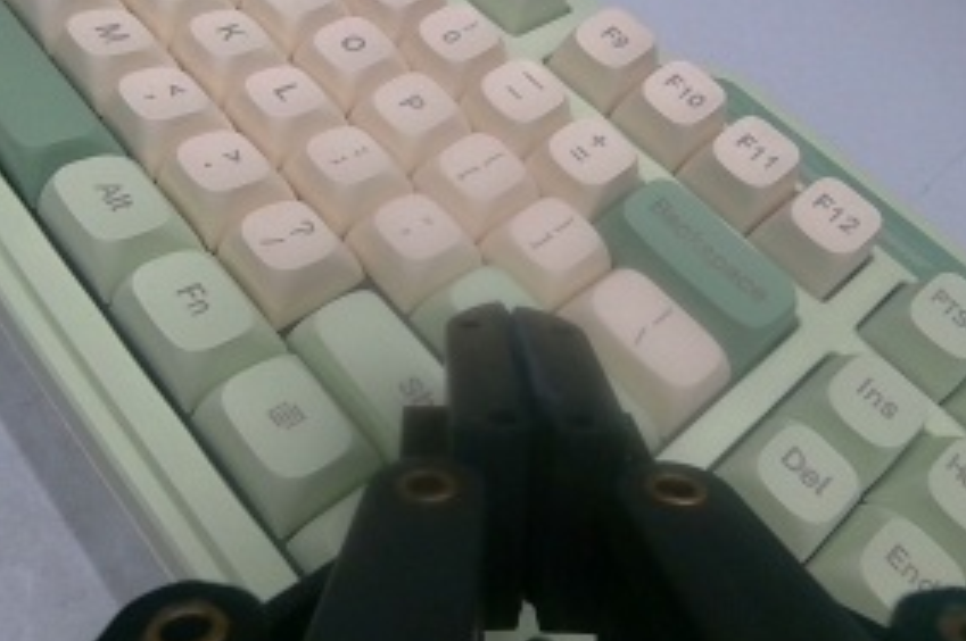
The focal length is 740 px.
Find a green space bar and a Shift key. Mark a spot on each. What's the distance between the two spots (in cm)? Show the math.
Green space bar: at (39, 127), depth ≈ 12.0 cm
Shift key: at (667, 233), depth ≈ 12.9 cm
Difference in the image plane ≈ 10.7 cm
Depth difference = 12.9 - 12.0 = 0.9 cm
Straight-line distance = √(difference in the image plane² + depth difference²) = √(10.7² + 0.9²) = 10.7 cm
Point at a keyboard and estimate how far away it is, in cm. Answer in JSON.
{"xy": [267, 148], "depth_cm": 13.0}
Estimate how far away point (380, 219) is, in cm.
12.2
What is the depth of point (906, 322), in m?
0.13
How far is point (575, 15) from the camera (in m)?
0.17
